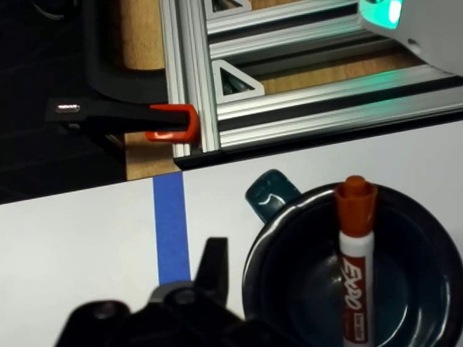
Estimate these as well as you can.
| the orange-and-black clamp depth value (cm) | 31.6 |
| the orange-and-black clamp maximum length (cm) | 10.9 |
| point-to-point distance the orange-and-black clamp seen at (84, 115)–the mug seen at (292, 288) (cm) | 18.9 |
